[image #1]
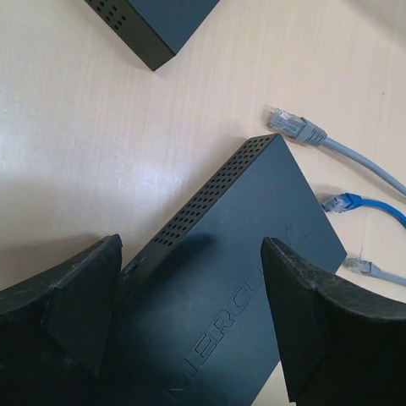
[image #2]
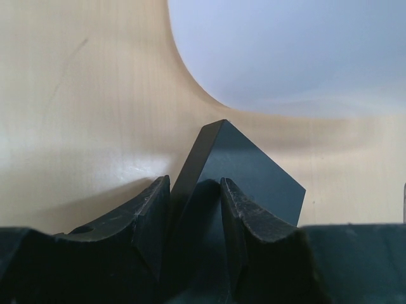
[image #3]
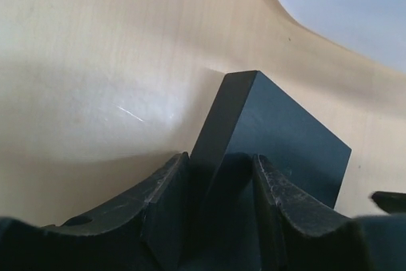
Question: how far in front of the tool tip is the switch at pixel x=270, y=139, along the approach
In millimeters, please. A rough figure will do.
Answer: around 11mm

